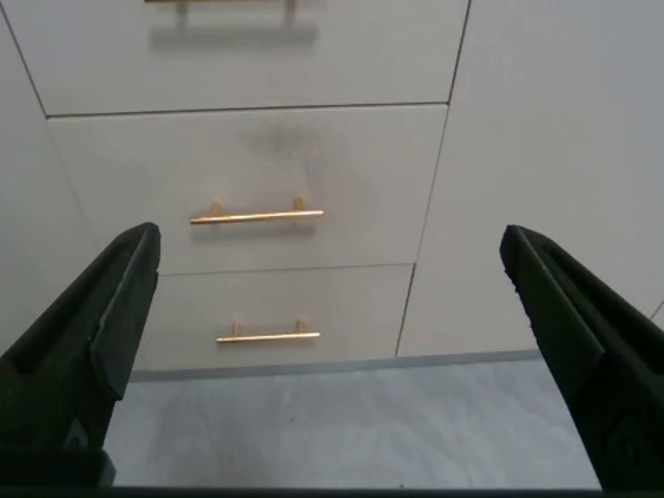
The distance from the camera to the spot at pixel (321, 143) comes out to 16 inches.
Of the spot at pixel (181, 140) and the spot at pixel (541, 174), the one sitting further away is the spot at pixel (541, 174).
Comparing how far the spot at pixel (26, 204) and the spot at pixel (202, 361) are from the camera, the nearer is the spot at pixel (26, 204).
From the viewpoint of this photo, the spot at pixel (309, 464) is 26 inches away.
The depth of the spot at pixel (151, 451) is 26 inches.
